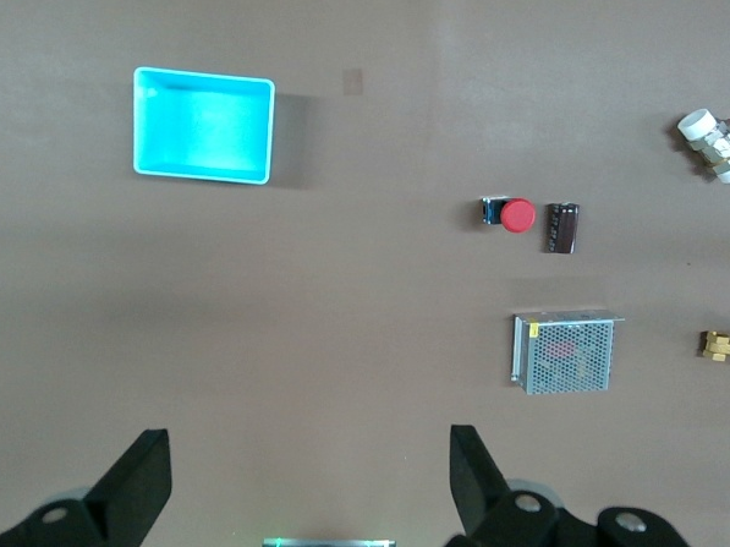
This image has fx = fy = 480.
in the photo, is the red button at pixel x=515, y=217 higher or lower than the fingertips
Higher.
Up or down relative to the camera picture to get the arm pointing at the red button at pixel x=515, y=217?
Up.
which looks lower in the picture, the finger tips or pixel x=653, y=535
Pixel x=653, y=535.
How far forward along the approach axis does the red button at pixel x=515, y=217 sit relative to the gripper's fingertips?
About 0.368m.
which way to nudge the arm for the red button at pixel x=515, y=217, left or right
Right.
